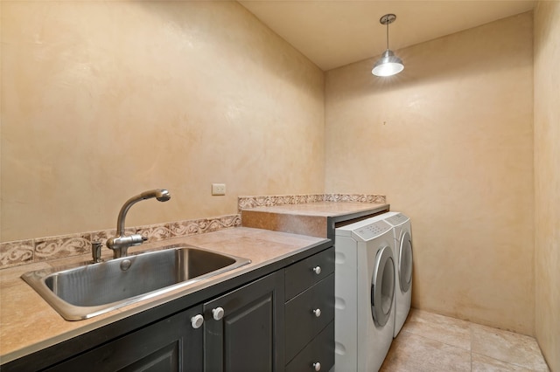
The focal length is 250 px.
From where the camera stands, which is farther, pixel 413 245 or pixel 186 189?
pixel 413 245

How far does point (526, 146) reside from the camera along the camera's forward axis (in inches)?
81.9

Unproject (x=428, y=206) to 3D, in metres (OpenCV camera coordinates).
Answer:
(1.45, 0.20, 2.47)

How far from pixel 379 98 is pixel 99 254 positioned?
2.81m

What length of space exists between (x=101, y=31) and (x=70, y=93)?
0.37 metres

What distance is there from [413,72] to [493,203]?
1.46 metres

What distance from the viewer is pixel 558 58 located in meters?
1.52

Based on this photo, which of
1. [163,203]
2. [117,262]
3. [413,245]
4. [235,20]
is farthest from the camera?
[413,245]

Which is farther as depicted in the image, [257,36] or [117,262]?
[257,36]

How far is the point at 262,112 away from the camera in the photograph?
221cm

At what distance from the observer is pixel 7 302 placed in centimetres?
72

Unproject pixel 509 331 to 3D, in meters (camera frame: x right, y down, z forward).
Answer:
(1.94, 1.23, 2.13)

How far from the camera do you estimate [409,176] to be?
257 cm

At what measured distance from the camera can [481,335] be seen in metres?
2.08

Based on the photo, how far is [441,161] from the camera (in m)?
2.41

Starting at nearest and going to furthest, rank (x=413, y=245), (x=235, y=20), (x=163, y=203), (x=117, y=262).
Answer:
(x=117, y=262)
(x=163, y=203)
(x=235, y=20)
(x=413, y=245)

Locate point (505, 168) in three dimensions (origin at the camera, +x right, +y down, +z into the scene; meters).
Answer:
(1.92, -0.15, 2.16)

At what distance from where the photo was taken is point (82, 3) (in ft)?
3.90

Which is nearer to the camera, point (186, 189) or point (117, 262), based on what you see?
point (117, 262)

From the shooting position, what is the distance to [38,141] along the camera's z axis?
1.08m

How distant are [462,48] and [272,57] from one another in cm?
176

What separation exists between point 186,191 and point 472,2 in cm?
260

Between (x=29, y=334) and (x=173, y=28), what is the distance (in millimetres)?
1643
